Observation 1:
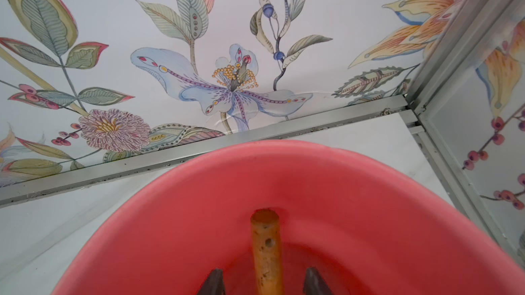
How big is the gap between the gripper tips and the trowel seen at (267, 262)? Around 0.074 m to the trowel seen at (267, 262).
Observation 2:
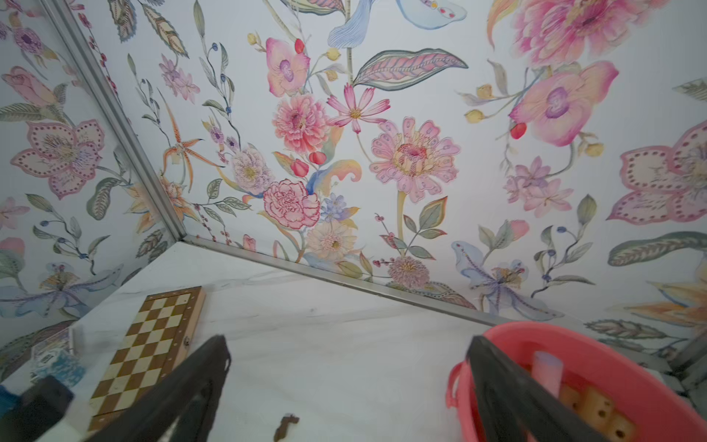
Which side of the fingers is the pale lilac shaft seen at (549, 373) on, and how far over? 0.218 m to the right.
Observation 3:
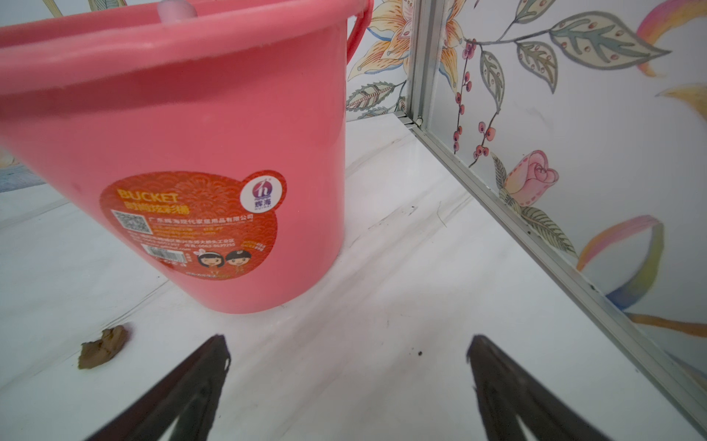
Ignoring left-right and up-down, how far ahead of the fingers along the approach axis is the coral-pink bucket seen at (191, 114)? Roughly 0.033 m.
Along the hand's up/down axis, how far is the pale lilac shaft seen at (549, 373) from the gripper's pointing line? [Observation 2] Target offset 0.176 m down.
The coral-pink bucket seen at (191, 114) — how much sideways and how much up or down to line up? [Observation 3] Shift it 0.058 m to the left and 0.077 m up.
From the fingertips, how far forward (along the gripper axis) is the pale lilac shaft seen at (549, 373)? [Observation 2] I'd say 0.105 m.
